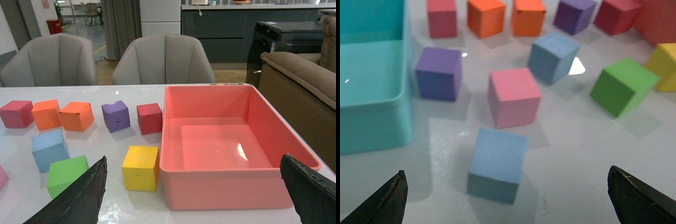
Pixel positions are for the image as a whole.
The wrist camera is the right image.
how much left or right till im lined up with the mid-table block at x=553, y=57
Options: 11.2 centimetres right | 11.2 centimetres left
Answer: 11.2 centimetres right
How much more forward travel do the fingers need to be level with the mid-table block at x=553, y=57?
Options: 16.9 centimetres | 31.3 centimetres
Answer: 31.3 centimetres
